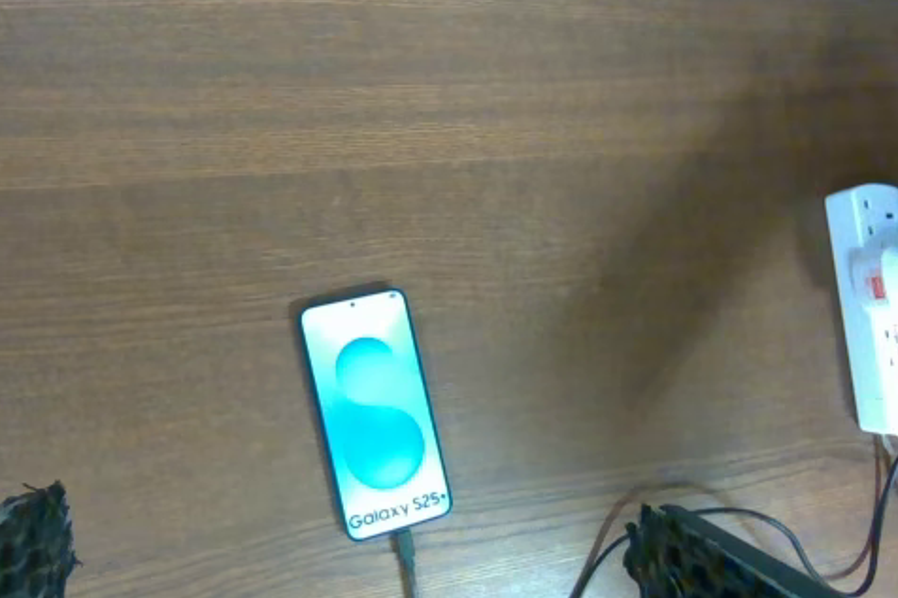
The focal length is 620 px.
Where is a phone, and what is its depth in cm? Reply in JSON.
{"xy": [359, 342], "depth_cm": 41.2}
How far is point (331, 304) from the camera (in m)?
0.411
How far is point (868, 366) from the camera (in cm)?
50.4
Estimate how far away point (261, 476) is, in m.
0.400
